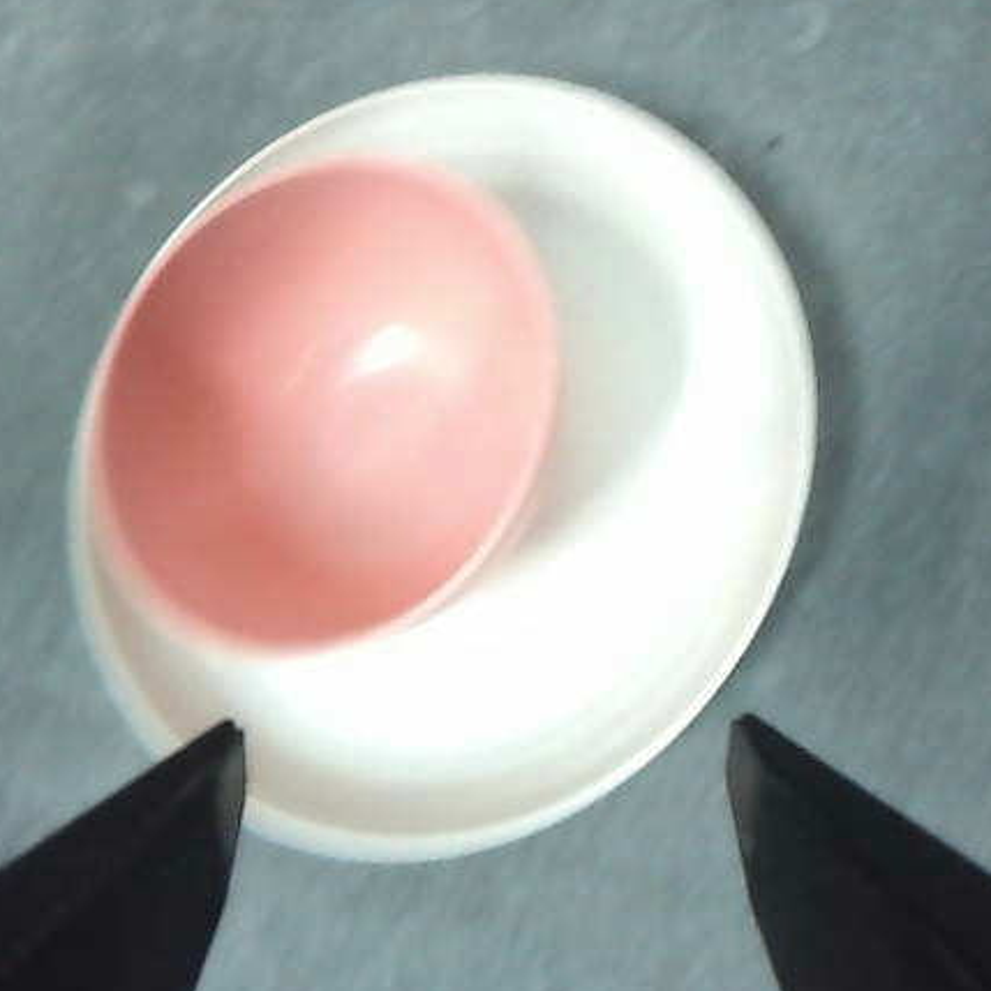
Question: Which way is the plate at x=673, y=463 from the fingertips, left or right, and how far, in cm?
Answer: right 4.8

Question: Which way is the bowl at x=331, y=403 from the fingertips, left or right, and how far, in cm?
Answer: left 4.5

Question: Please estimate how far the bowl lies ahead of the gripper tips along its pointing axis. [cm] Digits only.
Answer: 19.0

